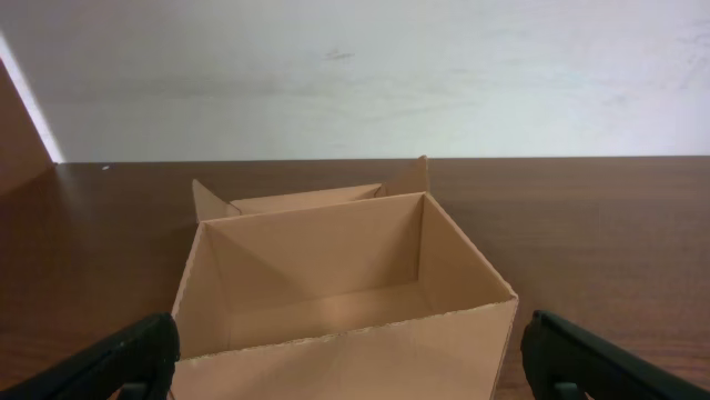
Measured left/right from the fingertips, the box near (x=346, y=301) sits 0.3 inches to the left.
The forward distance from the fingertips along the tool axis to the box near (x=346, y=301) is 7.6 inches.
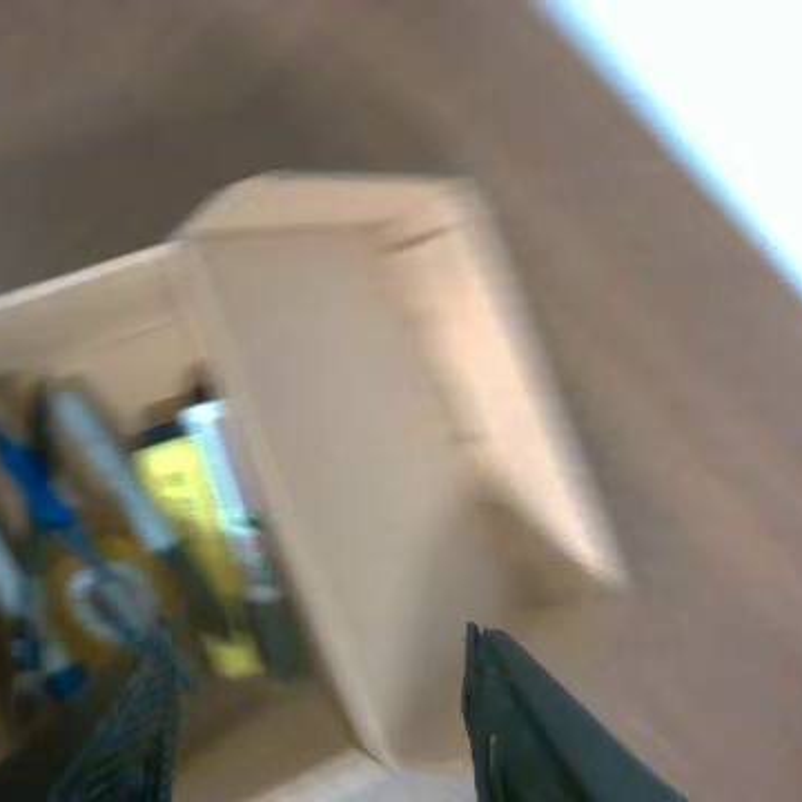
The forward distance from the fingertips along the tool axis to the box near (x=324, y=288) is 8.9 inches.
